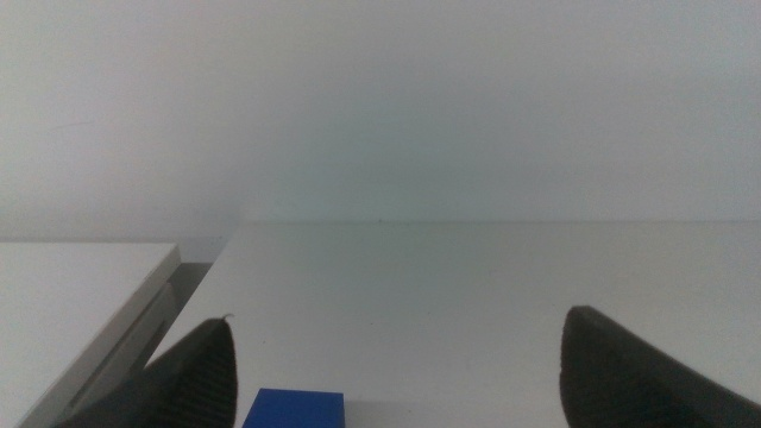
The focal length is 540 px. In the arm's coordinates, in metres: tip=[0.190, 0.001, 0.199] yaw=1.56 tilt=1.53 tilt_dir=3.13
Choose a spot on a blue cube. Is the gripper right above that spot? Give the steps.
Blue cube: at (294, 408)
Spot straight below the gripper: below the image
Gap right in the image ≈ -0.052 m
Gap up in the image ≈ 0.136 m
Image right, in the arm's axes = (cos(yaw), sin(yaw)) = (cos(1.56), sin(1.56)) = (0.011, 1.000)
Image up, in the arm's axes = (-sin(yaw), cos(yaw)) = (-1.000, 0.011)
Move = gap right · image right + gap up · image up = -0.052 · (0.011, 1.000) + 0.136 · (-1.000, 0.011) = (-0.137, -0.051) m
Target = tip + move = (0.190, 0.001) + (-0.137, -0.051) = (0.053, -0.050) m
Distance to move = √((-0.137)² + (-0.051)²) = 0.146 m
Lined up (within 0.02 m)? 0.146 ≥ 0.02, so no
